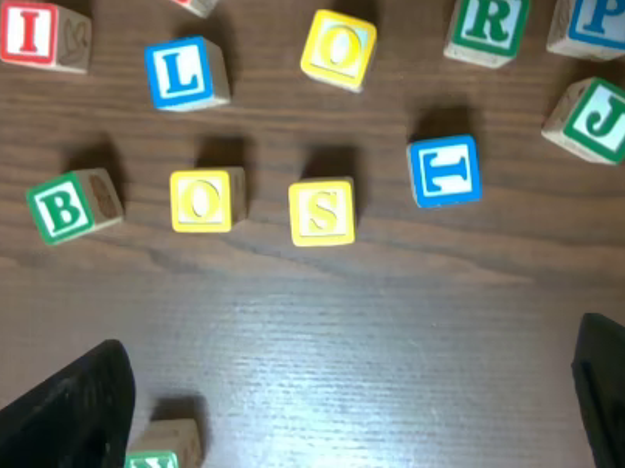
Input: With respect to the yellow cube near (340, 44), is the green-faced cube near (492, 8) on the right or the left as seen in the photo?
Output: Right.
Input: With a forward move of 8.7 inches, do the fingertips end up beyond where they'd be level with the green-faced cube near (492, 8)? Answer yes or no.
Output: Yes.
